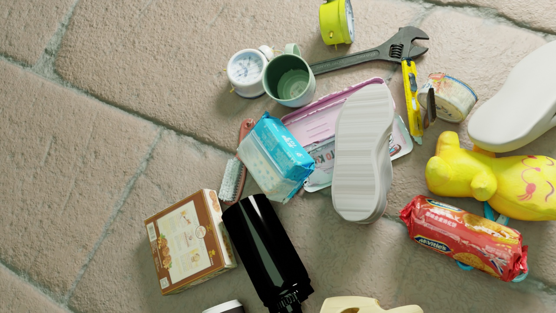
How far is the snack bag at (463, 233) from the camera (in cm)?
58.5
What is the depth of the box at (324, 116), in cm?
70.2
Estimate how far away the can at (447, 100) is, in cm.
64.5
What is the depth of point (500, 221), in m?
0.60
